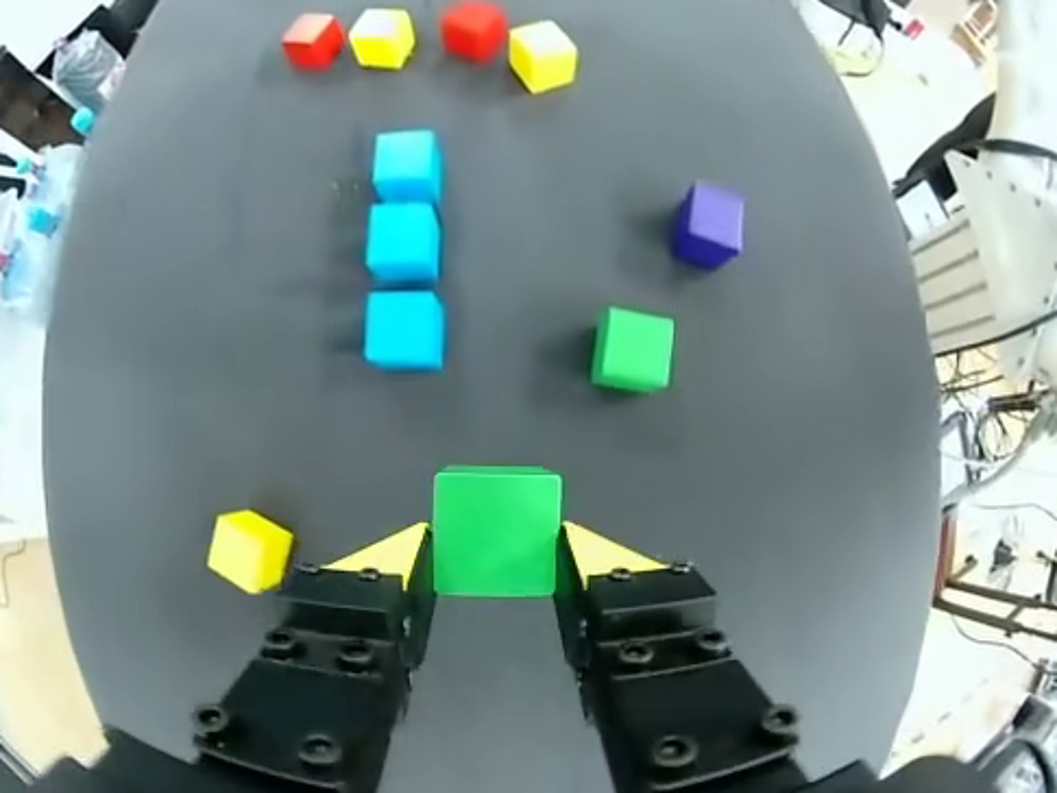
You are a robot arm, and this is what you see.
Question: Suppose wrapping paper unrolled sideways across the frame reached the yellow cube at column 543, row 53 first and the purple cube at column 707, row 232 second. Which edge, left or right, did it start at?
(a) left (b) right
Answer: a

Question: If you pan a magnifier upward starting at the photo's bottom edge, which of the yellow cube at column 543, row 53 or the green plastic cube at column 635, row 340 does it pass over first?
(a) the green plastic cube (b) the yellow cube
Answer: a

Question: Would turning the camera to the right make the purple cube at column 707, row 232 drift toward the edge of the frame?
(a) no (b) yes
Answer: a

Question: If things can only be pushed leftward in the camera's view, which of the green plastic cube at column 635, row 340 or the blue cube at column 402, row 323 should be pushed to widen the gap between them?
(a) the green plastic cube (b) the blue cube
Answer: b

